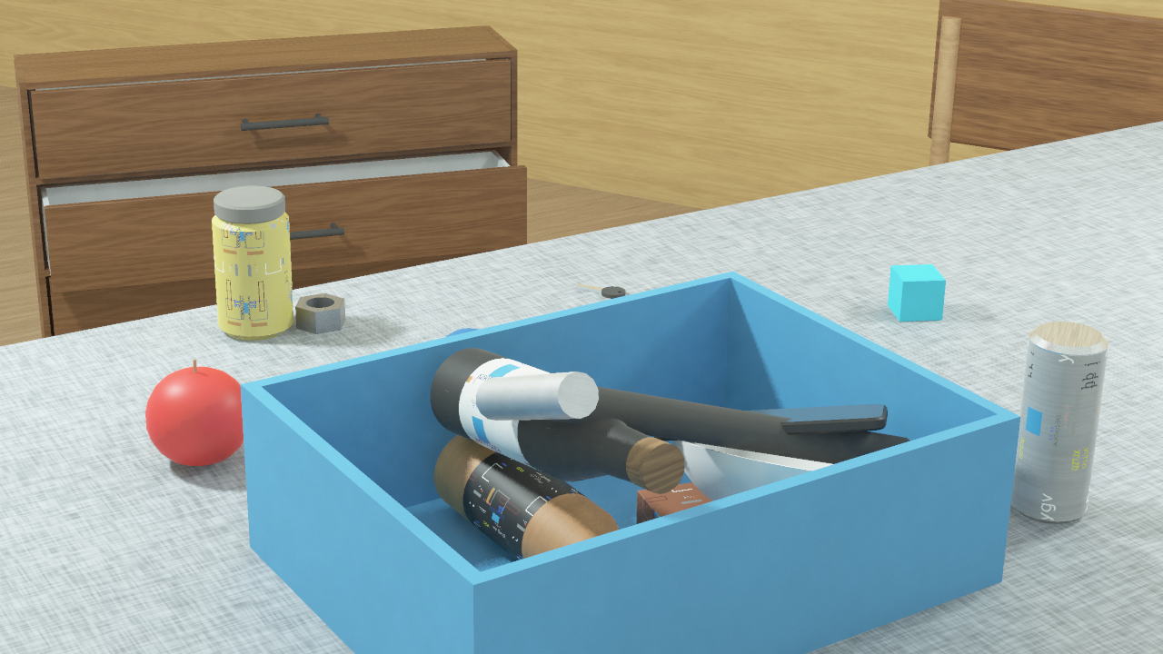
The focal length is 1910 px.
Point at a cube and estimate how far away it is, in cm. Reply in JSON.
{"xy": [916, 292], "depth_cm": 166.2}
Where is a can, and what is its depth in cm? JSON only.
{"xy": [1058, 421], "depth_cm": 129.9}
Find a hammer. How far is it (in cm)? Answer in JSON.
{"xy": [665, 417], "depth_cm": 117.3}
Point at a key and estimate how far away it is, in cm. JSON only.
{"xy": [605, 291], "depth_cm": 171.9}
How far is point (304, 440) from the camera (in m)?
1.166
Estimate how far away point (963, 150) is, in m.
4.131
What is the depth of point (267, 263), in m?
1.584
